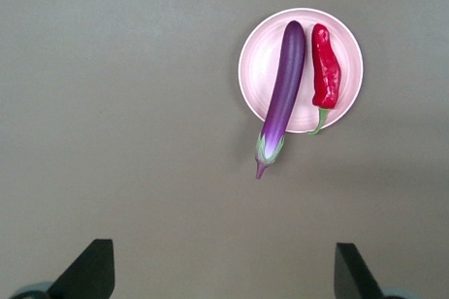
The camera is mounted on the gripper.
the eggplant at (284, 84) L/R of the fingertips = right
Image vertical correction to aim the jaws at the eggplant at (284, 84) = up
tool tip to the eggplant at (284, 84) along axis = 413 mm
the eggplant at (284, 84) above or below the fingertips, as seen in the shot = above
